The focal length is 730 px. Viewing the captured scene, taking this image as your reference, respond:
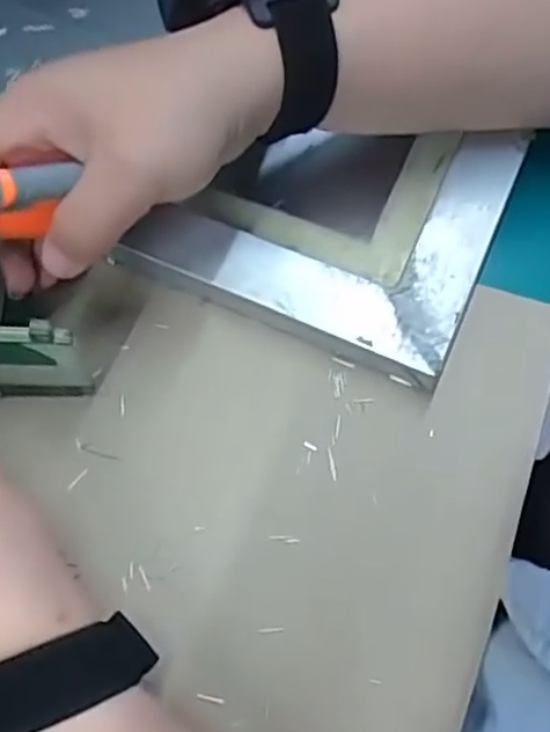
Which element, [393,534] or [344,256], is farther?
[344,256]

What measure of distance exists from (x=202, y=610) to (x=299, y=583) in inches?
1.55

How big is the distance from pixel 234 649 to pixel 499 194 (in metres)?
0.221

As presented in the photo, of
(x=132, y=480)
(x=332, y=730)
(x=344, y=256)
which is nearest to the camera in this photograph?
(x=332, y=730)

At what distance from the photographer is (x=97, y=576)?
0.291 meters

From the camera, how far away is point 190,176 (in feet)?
0.836

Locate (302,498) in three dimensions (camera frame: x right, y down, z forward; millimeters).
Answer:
(11, 54, 303)

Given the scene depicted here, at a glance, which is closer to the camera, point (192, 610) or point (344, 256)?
point (192, 610)

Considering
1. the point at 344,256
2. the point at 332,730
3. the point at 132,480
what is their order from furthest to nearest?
the point at 344,256 > the point at 132,480 > the point at 332,730

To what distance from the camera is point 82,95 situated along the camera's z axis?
9.37 inches

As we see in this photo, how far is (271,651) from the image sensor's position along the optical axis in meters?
0.283

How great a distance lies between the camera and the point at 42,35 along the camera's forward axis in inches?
15.20

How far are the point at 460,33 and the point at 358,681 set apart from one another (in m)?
0.254

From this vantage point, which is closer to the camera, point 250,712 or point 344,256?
point 250,712

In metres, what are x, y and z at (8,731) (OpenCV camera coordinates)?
(-0.074, 0.100, 0.204)

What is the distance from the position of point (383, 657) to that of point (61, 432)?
15.8cm

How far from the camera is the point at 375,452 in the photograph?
307mm

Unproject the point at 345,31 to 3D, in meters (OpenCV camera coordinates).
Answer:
(0.026, -0.125, 0.268)

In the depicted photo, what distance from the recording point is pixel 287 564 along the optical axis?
295 millimetres

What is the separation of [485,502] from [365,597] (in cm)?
6.2

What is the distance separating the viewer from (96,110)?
0.785 ft

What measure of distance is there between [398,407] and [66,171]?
0.163 meters

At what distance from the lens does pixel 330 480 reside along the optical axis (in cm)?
30.5
